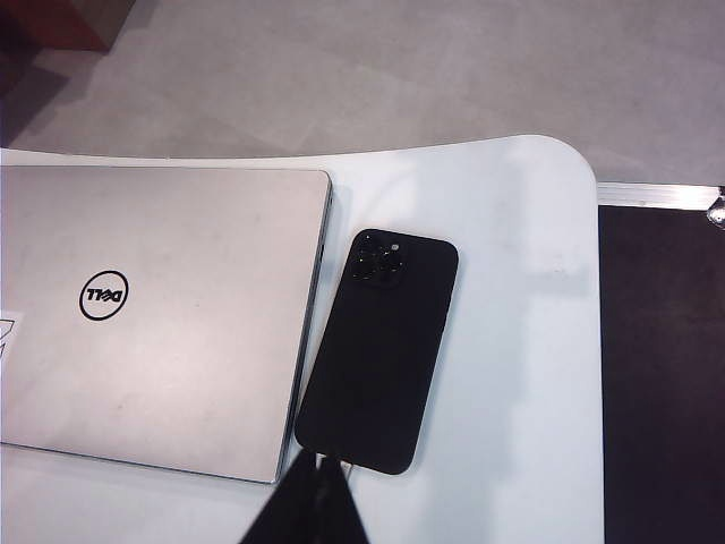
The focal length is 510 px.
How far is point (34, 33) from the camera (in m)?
1.583
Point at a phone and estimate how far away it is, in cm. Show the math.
Position in the image: (380, 345)
Edge pixels: (348, 463), (406, 234)
Apparent size = √((406 − 348)² + (463 − 234)²) = 236 px
Real size ≈ 16.4 cm
Distance = focal length × real size / apparent size = 510 × 16.4 / 236 = 35.4 cm
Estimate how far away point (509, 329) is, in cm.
35.2
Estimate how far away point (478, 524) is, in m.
0.311
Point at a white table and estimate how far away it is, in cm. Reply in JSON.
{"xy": [515, 340], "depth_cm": 34.9}
